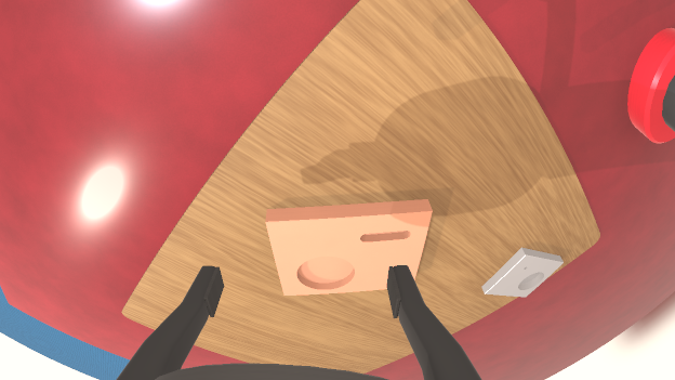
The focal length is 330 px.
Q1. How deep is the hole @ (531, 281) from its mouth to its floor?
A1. Approximately 8 mm

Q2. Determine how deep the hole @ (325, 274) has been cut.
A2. Approximately 6 mm

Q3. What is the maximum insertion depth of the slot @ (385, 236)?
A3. Approximately 6 mm

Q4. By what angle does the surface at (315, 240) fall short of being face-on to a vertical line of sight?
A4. Approximately 0°

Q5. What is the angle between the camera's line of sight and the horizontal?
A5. Approximately 50°

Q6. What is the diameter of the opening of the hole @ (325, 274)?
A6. Approximately 43 mm

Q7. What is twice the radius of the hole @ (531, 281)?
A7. Approximately 30 mm

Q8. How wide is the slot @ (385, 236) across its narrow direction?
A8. Approximately 8 mm

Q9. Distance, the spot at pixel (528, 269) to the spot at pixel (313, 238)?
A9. Approximately 207 mm

